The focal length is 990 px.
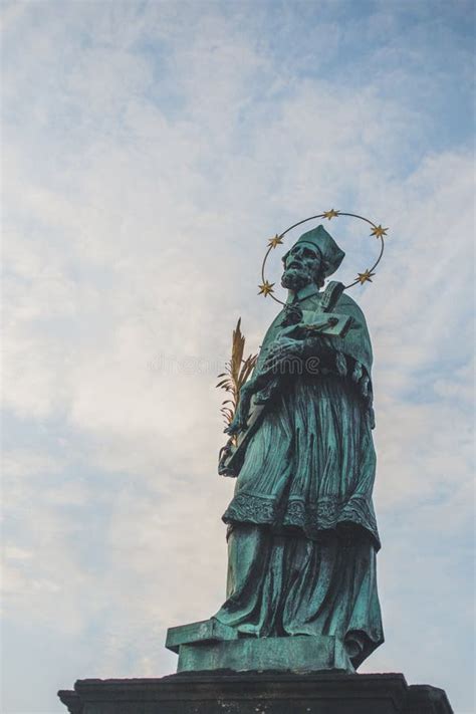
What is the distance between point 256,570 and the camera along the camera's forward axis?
8.61 m

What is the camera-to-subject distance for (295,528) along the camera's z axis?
8.72 m

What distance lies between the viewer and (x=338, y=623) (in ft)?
27.5

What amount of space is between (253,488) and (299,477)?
1.44 ft

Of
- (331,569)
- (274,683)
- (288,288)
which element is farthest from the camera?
(288,288)

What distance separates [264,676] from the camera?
24.0ft

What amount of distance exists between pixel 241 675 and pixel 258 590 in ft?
3.92

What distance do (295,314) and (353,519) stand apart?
2.40m

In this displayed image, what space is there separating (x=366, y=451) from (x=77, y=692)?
3.40m

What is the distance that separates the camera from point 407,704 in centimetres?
735

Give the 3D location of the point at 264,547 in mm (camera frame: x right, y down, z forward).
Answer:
(235, 1682, 8719)

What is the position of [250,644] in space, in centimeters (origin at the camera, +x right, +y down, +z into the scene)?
(10, 229, 790)

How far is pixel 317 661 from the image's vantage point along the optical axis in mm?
7641

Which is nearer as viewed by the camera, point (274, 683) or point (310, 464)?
point (274, 683)

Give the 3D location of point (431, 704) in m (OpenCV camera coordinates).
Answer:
(1.44, 2.58, 7.35)

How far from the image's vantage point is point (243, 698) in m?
7.27

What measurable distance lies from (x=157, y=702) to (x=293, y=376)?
11.3ft

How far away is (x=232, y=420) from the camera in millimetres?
10016

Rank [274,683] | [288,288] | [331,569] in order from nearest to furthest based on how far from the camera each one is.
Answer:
[274,683] < [331,569] < [288,288]

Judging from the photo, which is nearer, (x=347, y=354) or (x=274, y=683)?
(x=274, y=683)

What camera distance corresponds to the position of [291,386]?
9.63 meters

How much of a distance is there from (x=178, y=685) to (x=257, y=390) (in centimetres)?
317

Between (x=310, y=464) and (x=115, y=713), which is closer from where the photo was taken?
(x=115, y=713)
